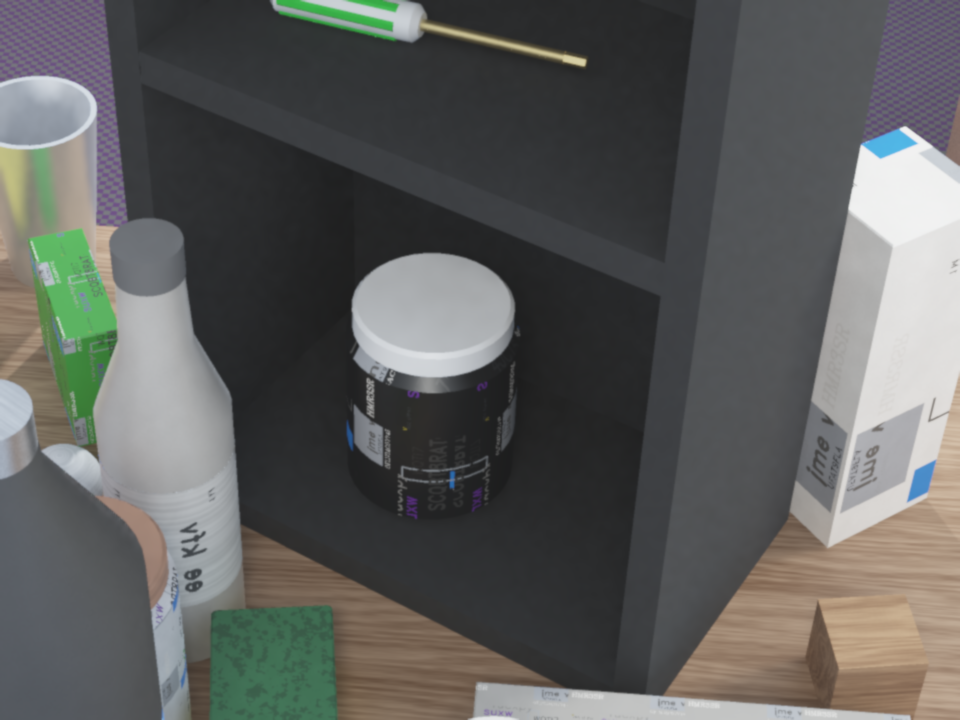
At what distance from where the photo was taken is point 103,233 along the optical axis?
3.894 feet

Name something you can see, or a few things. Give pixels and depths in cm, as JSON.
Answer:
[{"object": "bottle", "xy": [171, 427], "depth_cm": 85.2}, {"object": "box", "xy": [73, 323], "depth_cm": 101.3}]

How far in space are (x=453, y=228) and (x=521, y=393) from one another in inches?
3.85

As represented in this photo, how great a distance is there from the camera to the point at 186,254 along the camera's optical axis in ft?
3.10

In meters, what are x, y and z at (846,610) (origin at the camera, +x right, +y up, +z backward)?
(0.170, -0.116, -0.931)

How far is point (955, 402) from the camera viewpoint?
110.1 cm

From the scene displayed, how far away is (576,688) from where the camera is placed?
94.0 cm

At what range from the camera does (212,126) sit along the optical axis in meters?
0.92

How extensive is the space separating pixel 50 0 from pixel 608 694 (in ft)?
7.01

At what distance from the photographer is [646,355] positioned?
101.8cm

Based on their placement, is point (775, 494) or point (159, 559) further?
point (775, 494)

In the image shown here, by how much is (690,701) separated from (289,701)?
17.8cm

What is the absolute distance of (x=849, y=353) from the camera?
3.089 feet

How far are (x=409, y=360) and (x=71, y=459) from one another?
0.615ft

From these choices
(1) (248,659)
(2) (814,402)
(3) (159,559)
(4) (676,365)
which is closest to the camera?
(4) (676,365)

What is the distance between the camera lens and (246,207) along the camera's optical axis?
97.7 cm

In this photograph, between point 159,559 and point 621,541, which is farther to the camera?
point 621,541

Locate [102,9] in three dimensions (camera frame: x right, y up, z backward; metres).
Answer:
(-0.528, 0.490, -2.805)
